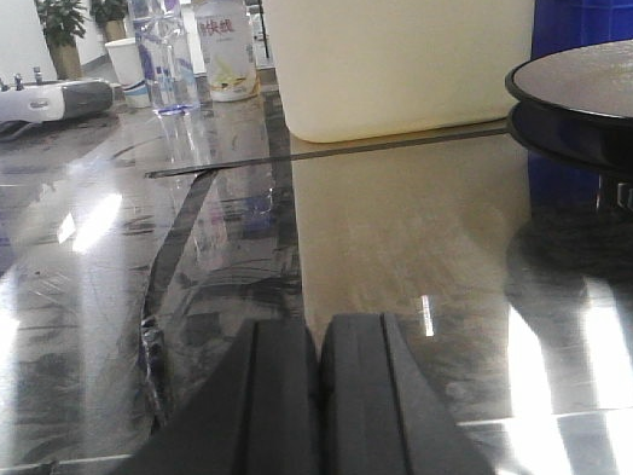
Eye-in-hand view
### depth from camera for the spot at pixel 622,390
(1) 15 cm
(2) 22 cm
(2)

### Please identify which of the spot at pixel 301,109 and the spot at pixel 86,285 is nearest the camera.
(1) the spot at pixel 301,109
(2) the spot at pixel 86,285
(2)

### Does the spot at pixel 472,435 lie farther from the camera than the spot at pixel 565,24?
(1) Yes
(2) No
(2)

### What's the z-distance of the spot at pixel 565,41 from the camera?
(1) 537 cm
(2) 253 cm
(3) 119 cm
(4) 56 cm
(4)

